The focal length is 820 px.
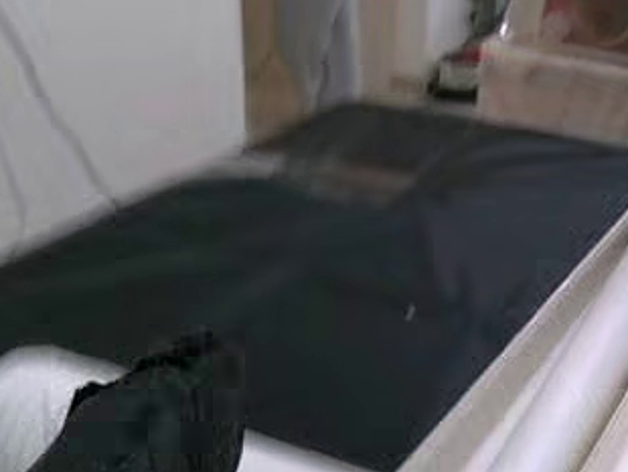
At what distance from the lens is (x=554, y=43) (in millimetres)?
1054

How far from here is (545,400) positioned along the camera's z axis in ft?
1.006

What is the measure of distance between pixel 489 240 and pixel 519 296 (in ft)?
0.241

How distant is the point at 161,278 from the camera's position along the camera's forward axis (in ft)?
1.505

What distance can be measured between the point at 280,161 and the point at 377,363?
28.2 cm

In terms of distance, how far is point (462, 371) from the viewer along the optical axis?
14.73 inches

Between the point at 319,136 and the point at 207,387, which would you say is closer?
the point at 207,387

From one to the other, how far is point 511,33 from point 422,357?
809 millimetres

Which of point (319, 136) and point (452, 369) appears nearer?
point (452, 369)

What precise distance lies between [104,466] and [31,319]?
364 millimetres

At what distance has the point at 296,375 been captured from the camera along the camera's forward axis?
1.225ft

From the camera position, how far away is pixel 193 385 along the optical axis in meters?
0.091

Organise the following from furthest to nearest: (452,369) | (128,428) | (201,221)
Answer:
(201,221), (452,369), (128,428)

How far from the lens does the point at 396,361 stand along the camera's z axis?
0.382 metres

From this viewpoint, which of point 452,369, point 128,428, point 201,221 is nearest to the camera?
point 128,428

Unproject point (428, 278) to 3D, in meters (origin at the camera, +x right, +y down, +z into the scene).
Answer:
(0.065, 0.024, 0.459)

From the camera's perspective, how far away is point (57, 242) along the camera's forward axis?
0.502 metres

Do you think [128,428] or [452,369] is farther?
[452,369]

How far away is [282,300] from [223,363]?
335 mm

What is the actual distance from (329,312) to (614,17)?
750 millimetres

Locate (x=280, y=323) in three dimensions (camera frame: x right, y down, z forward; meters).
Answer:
(-0.016, 0.044, 0.416)

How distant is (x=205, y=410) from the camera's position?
0.307 ft

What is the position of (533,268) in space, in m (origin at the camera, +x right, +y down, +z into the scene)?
(0.129, 0.019, 0.470)
